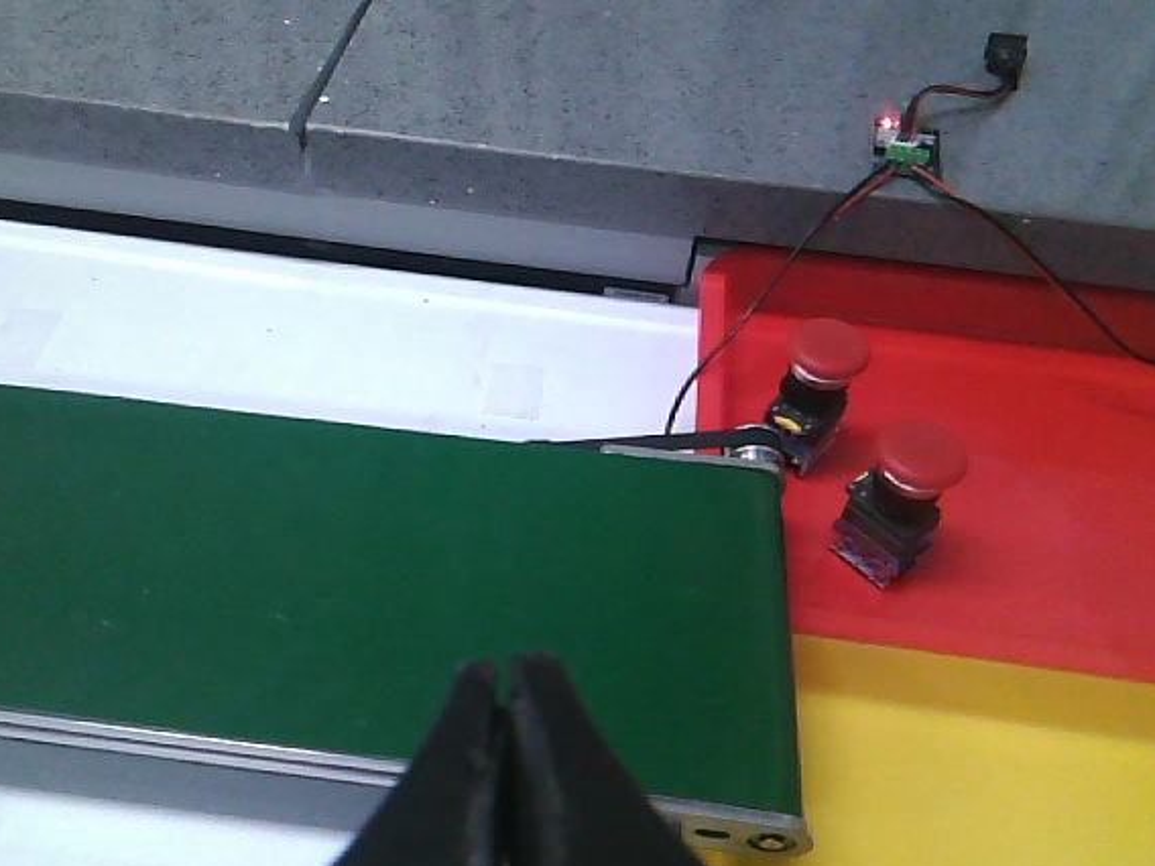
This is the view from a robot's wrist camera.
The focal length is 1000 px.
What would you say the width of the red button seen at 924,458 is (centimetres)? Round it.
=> About 4 cm.
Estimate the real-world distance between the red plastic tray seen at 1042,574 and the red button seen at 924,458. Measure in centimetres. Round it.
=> About 11 cm.
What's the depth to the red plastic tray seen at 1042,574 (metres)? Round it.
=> About 0.48 m.
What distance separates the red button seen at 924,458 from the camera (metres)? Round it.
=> About 0.42 m.
